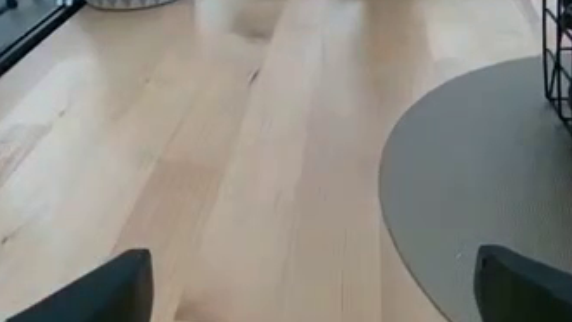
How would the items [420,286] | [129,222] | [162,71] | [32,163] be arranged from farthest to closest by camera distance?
1. [162,71]
2. [32,163]
3. [129,222]
4. [420,286]

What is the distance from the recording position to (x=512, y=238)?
288 millimetres

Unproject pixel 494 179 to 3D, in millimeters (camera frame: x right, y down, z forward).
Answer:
(123, 11, 332)

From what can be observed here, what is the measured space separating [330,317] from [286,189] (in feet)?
0.333

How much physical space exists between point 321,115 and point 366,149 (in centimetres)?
5.7

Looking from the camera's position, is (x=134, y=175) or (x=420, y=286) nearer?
(x=420, y=286)

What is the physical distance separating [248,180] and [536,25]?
349mm

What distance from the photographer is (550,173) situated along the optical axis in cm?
33.2

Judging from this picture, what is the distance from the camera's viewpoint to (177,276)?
0.275 m

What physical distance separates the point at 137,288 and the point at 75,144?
0.323 m

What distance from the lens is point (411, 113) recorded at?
40.2 cm

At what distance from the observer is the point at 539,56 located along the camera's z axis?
18.66 inches

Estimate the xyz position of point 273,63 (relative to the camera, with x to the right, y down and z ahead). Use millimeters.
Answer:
(-12, -85, 489)

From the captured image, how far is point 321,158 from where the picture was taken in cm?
35.9

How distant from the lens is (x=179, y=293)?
0.870 ft

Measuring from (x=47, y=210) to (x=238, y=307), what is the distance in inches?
5.62

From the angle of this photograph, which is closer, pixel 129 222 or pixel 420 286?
pixel 420 286

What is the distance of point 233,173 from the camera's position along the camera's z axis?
1.142ft

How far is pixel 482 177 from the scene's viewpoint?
334mm

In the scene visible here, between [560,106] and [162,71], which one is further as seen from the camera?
[162,71]

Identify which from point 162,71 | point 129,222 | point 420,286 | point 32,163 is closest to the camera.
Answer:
point 420,286

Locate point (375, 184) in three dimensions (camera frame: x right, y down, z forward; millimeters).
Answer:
(53, 14, 333)

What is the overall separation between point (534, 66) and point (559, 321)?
0.421 m
